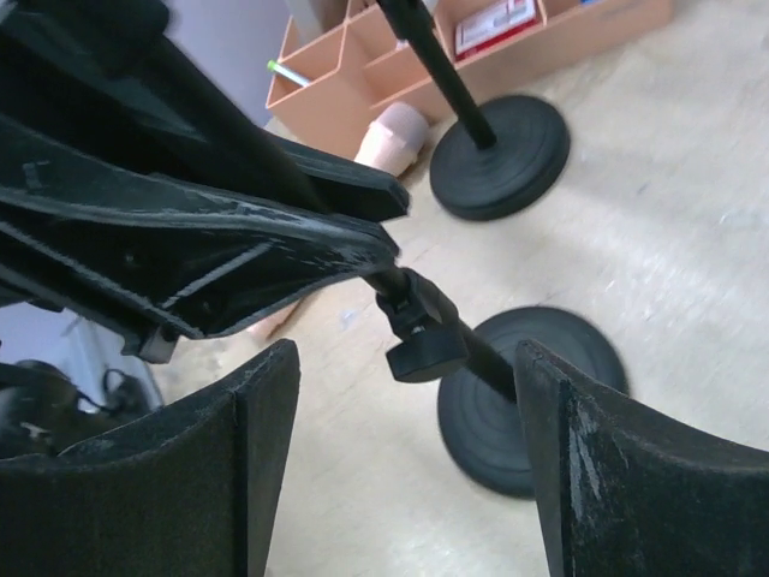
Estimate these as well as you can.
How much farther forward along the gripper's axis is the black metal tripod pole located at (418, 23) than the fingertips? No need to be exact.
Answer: 24 cm in the pointing direction.
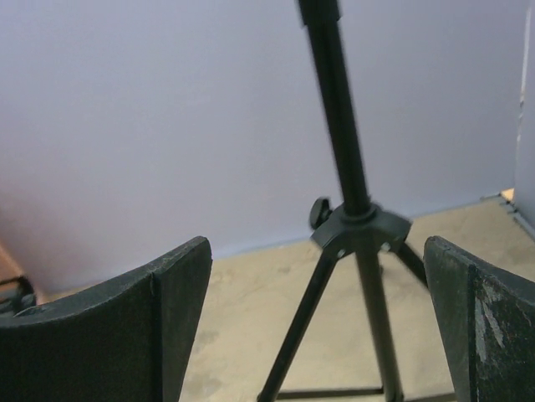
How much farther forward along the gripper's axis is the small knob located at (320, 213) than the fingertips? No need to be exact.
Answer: 9 cm in the pointing direction.
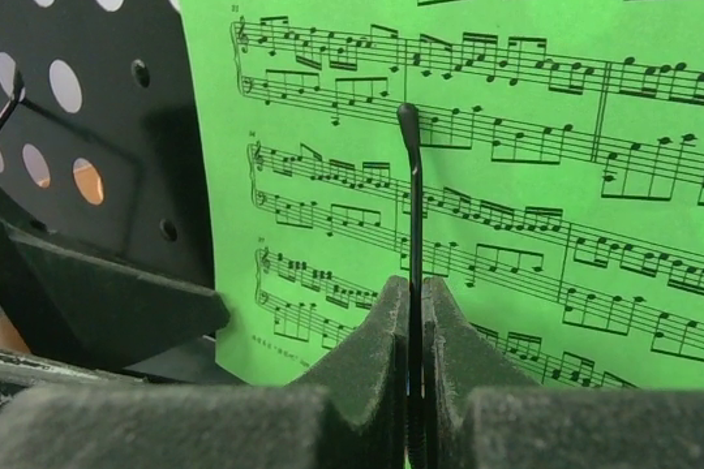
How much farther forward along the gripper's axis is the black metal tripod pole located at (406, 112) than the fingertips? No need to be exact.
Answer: 4 cm in the pointing direction.
